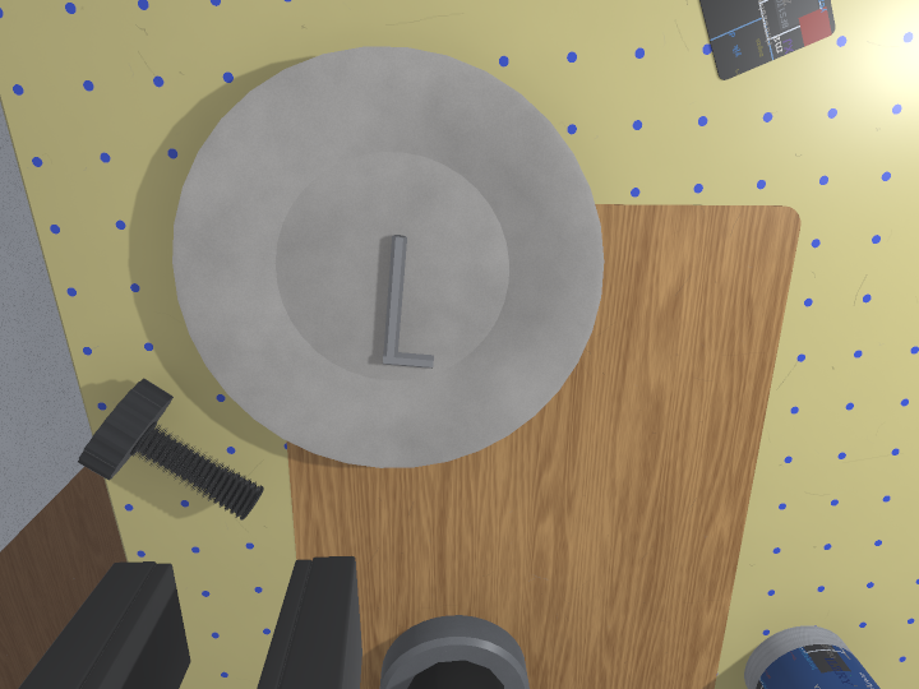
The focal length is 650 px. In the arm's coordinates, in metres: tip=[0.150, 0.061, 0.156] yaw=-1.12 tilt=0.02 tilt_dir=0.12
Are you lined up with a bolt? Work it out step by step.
Bolt: pixel (146, 439)
Where the gripper would land: (378, 252)
Gap right in the picture: about -0.113 m
Gap up in the picture: about -0.084 m
Picture right, in the arm's axes = (cos(yaw), sin(yaw)) = (cos(-1.12), sin(-1.12)) = (0.436, -0.900)
Picture up, in the arm's axes = (-sin(yaw), cos(yaw)) = (0.900, 0.436)
Move = gap right * picture right + gap up * picture up = -0.113 * (0.436, -0.900) + (-0.084) * (0.900, 0.436) = (-0.125, 0.065) m
Target = tip + move = (0.150, 0.061) + (-0.125, 0.065) = (0.025, 0.126) m
Length of the move = sqrt((-0.125)^2 + 0.065^2) = 0.141 m
Lined up (within 0.02 m)? 0.141 >= 0.02, so no
